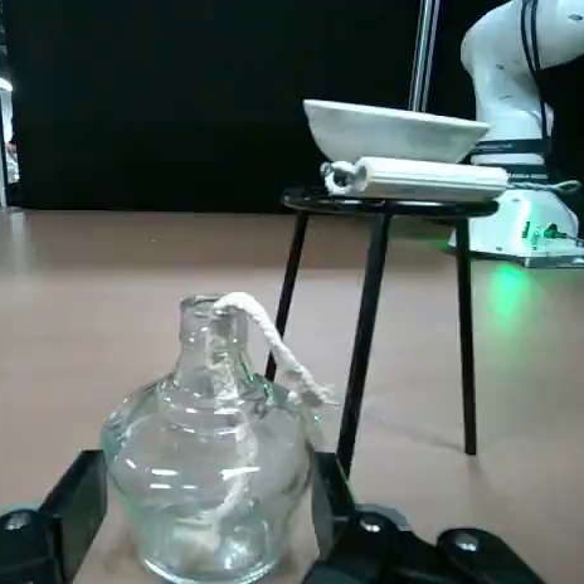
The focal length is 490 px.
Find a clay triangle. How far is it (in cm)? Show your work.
Location: (428, 179)
Edge pixels: (326, 175), (506, 186)
Size in the image = √((506 − 326)² + (186 − 175)²) = 180 px
Actual size ≈ 5.8 cm
Depth = focal length × actual size / size in the image = 490 × 5.8 / 180 = 15.8 cm
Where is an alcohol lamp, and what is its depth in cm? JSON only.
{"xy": [212, 472], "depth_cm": 14.3}
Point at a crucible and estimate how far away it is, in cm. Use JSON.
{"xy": [393, 131], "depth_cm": 14.7}
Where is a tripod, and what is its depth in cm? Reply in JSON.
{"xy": [368, 329], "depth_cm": 17.7}
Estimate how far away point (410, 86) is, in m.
1.337
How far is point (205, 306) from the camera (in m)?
0.151
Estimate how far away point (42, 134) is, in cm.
128.6
